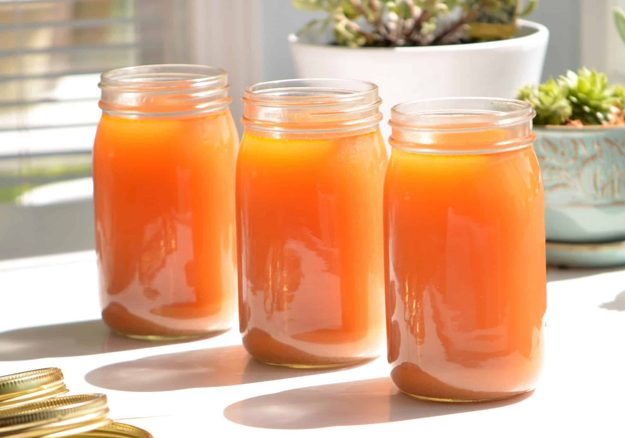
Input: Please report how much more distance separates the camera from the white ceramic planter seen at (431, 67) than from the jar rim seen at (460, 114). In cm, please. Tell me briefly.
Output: The white ceramic planter seen at (431, 67) sits 34.3 cm further back.
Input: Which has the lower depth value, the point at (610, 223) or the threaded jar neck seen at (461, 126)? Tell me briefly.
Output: Closer: the threaded jar neck seen at (461, 126)
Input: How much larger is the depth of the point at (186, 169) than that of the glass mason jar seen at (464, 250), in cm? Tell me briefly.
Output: That's about 13.7 cm.
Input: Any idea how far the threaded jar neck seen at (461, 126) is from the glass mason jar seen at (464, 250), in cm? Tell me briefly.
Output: Straight line: 7.2 cm.
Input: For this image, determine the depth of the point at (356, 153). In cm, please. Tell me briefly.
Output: 86.2 cm from the camera.
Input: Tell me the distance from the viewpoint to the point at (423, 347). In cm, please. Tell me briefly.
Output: 80.5 cm from the camera.
